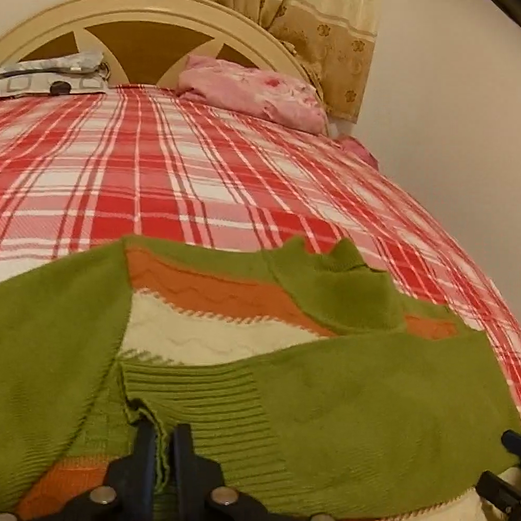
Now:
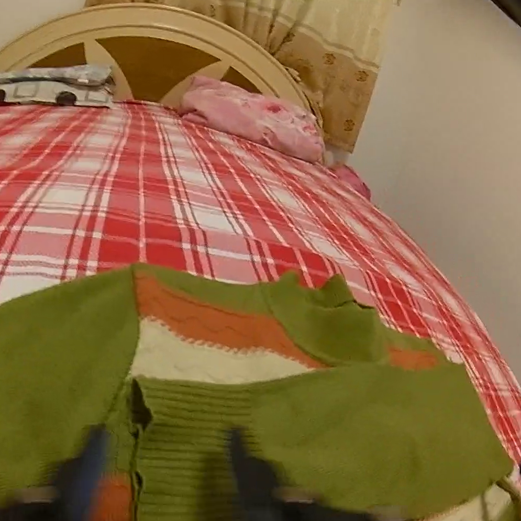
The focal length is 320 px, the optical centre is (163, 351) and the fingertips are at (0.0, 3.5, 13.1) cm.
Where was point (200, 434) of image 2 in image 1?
[197, 412]
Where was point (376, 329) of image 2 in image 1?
[390, 294]
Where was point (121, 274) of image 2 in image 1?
[113, 248]
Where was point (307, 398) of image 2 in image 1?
[318, 370]
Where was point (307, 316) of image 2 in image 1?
[315, 282]
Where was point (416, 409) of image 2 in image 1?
[436, 378]
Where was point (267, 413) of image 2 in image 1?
[275, 387]
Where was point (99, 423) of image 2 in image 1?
[88, 404]
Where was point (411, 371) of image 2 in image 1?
[430, 339]
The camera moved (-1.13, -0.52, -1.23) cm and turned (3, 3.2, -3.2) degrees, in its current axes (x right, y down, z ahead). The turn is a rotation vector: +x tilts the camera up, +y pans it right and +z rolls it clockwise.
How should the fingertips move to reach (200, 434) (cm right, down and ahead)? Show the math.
In image 1: (197, 412)
Lens distortion: small
With the camera's turn undone = (197, 412) rotated by (-3, -3.2, 3.2) degrees = (175, 431)
Shift in x = 175 - 200 = -25 px
Pixels from centre = 175 - 163 = 12 px
Depth = (focal length * move right - pixels from centre * move ahead) / shift = (320 * (-1.13) - 12 * (-1.23)) / (-25) = (-361.6 - (-14.76)) / (-25) = -346.84 / (-25) = 13.9 cm
Right of the camera = (x - centre x) * depth / focal length = (200 - 163) * 13.9 / 320 = 1.6 cm
Down from the camera = (y - centre y) * depth / focal length = (434 - 351) * 13.9 / 320 = 3.6 cm
Offset = (right, down, depth) - fingertips = (1.6, 3.6, 13.9) - (0.0, 3.5, 13.1) = (1.6, 0.1, 0.8) cm
Would closing now pinch that exact spot? maybe
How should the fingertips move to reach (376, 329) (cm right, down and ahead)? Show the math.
In image 1: (390, 294)
Lens distortion: too large to triangulate
Depth by eye ~ 21.5 cm
Right of the camera ~ 17.0 cm
Down from the camera ~ -1.8 cm
Offset = (right, down, depth) - fingertips = (17.0, -1.8, 21.5) - (0.0, 3.5, 13.1) = (17.0, -5.3, 8.4) cm
Would closing now pinch that exact spot? no
